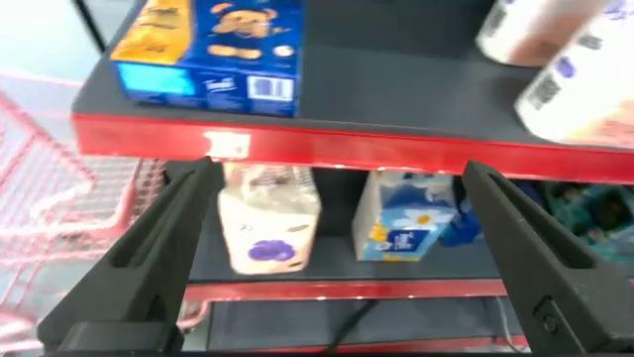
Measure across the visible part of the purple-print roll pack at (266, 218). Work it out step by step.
True span ≈ 16.2 cm
Endpoints: (220, 218), (318, 218)
Apparent span = 318 - 220 = 98 px
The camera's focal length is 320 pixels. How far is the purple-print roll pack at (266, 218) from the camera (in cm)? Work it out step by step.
Depth = focal length × true span / apparent span = 320 × 16.2 / 98 = 52.9 cm
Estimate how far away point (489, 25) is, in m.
0.427
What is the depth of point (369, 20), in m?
0.470
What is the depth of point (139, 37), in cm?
28.9
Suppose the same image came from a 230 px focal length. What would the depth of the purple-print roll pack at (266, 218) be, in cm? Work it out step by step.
Depth = focal length × true span / apparent span = 230 × 16.2 / 98 = 38.0 cm
